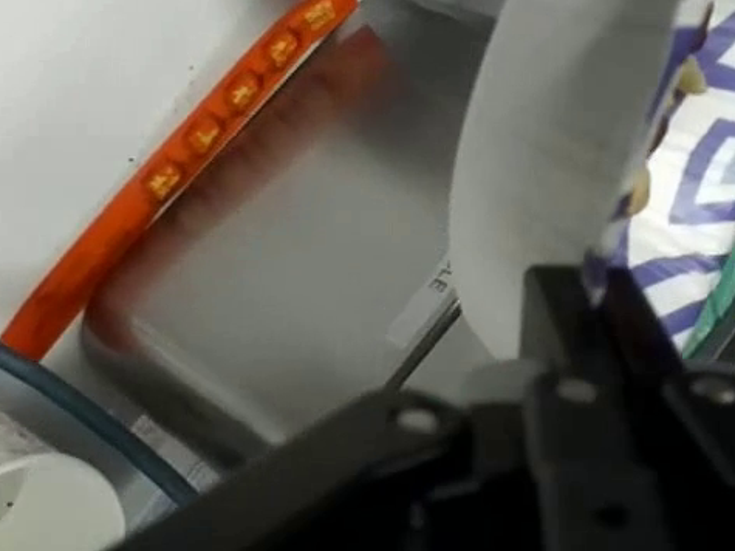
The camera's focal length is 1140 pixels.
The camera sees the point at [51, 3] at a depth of 440 mm.
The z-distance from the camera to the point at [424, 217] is 452 mm.
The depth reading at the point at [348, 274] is 451 mm.
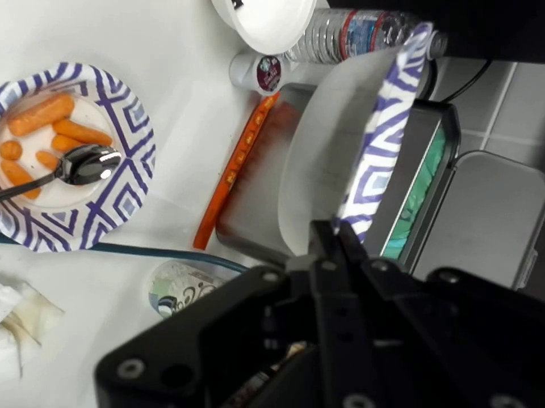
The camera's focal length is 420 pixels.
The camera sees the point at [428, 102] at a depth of 464 mm.
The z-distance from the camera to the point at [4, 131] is 302 mm.
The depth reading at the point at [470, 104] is 678 mm.
